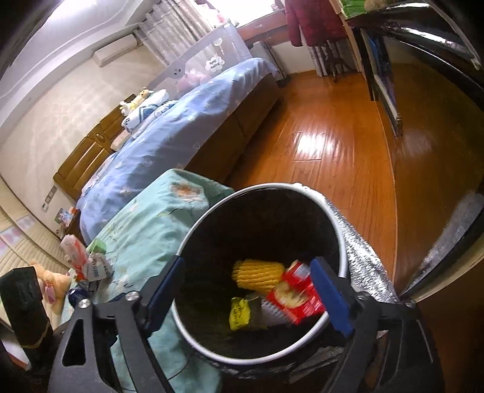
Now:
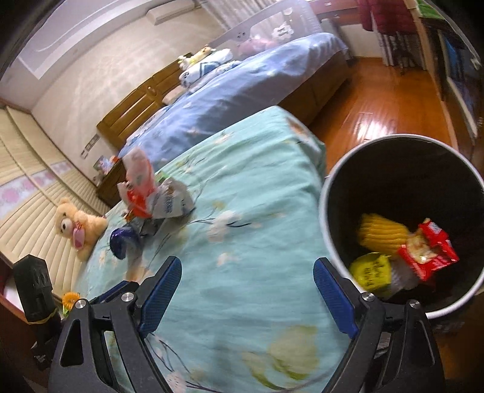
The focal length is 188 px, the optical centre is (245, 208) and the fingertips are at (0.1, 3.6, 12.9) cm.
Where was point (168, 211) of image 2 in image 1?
[96, 276]
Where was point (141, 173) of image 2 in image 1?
[73, 252]
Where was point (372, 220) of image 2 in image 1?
[241, 267]
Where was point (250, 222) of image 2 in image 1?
[133, 284]
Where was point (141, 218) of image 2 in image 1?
[84, 280]
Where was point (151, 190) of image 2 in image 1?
[84, 261]
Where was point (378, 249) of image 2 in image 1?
[253, 290]
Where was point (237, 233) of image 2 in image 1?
[128, 291]
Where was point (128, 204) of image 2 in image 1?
[75, 269]
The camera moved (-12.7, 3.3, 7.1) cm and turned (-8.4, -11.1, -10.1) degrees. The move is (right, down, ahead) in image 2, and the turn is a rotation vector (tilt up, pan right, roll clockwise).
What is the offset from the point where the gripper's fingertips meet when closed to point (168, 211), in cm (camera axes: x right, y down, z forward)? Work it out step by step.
Match in image 1: (96, 276)
Lens distortion: too large to triangulate
Depth by eye ≈ 22.4 cm
Right of the camera ≈ -9.9 cm
Down from the camera ≈ 0.5 cm
Offset = (right, down, depth) − fingertips = (-9.9, 0.5, 22.4) − (0.1, 3.6, 12.9) = (-10.0, -3.1, 9.5) cm
Between the fingers? no
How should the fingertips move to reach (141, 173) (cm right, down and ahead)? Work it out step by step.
Match in image 1: (73, 252)
Lens distortion: too large to triangulate
Depth by eye ≈ 19.1 cm
Right of the camera ≈ -12.2 cm
Down from the camera ≈ -4.1 cm
Offset = (right, down, depth) − fingertips = (-12.2, -4.1, 19.1) − (0.1, 3.6, 12.9) = (-12.3, -7.7, 6.2) cm
Between the fingers? no
